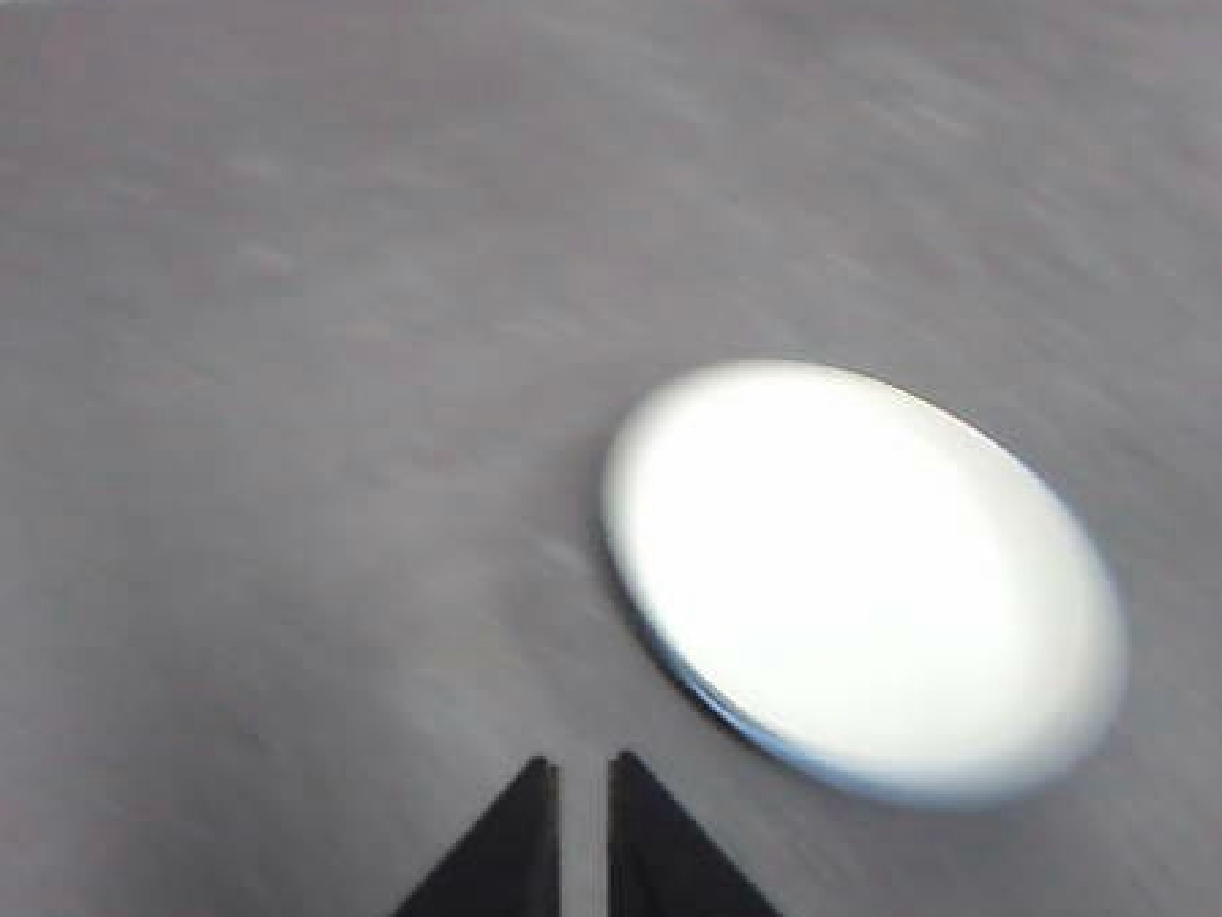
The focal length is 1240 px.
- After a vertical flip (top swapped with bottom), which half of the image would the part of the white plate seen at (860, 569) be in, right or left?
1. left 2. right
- 2. right
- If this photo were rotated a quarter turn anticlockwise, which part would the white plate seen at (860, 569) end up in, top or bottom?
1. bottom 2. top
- 2. top
